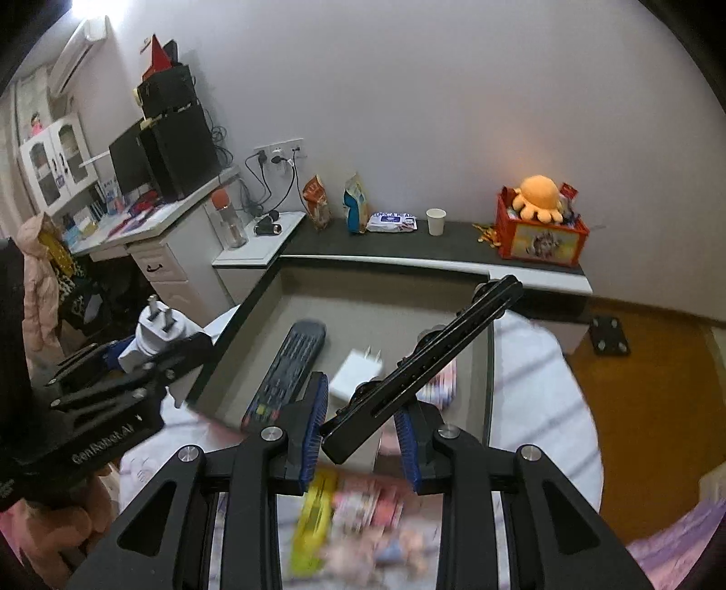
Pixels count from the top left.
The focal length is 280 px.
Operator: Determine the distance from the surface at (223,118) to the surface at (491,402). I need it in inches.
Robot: 54.2 in
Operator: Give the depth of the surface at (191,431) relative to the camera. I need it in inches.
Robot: 10.3 in
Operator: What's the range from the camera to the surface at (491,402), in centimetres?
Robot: 19.4 cm
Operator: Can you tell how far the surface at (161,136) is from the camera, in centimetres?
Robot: 69.4 cm
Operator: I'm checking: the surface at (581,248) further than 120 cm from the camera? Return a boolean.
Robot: false
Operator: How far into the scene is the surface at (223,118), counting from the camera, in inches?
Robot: 36.3 in
